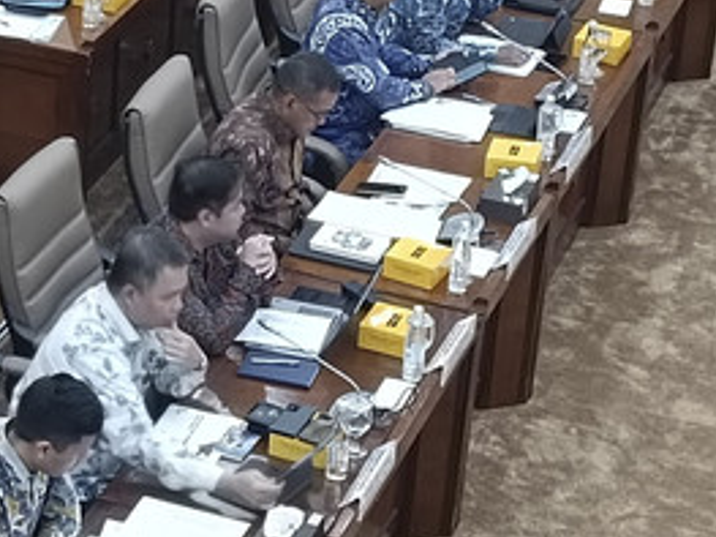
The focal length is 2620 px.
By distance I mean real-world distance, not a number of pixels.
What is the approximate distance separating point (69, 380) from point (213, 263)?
51.0 inches

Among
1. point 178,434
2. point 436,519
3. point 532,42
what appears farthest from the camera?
point 532,42

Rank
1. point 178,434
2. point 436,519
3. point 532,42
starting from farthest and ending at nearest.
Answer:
1. point 532,42
2. point 436,519
3. point 178,434

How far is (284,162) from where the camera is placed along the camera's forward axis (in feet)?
24.7

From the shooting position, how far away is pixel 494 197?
746 cm

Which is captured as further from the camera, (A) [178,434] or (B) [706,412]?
(B) [706,412]

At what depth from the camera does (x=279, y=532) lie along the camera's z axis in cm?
588

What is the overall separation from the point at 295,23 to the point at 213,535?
332 centimetres

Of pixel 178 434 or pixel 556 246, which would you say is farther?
pixel 556 246

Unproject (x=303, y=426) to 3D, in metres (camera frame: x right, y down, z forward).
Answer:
(-0.13, 0.37, 6.22)

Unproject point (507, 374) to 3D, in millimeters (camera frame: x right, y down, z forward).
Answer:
(444, 315, 7875)

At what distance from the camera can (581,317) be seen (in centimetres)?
850

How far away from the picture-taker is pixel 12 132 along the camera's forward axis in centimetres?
813

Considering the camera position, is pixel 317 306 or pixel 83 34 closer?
pixel 317 306

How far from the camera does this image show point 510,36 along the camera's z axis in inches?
338

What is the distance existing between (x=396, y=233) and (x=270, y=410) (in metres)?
1.12

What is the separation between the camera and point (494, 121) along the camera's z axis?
7997mm

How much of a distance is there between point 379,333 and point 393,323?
0.05 m

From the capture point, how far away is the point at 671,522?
24.6 feet

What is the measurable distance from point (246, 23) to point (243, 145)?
3.40 ft

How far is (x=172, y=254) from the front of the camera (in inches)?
242

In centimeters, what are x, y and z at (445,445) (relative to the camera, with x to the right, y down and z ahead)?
(23, 48, 711)

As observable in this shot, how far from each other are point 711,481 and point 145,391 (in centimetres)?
208
